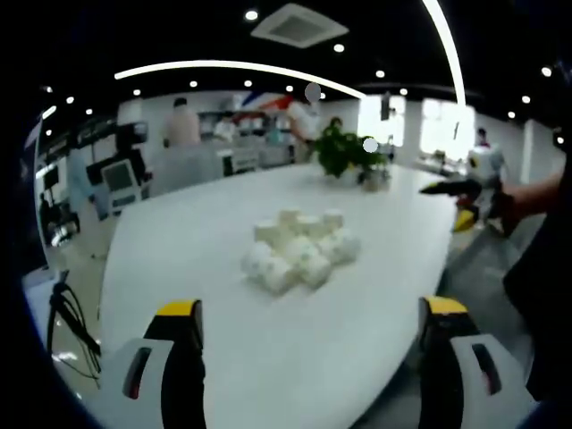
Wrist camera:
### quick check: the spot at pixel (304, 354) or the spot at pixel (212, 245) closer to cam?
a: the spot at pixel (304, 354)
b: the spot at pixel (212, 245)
a

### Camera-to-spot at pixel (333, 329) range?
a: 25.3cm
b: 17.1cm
a

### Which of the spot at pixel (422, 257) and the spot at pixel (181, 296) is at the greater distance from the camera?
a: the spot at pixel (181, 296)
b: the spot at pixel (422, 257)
b

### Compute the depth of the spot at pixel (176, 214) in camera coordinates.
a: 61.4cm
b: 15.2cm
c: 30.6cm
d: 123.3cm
a

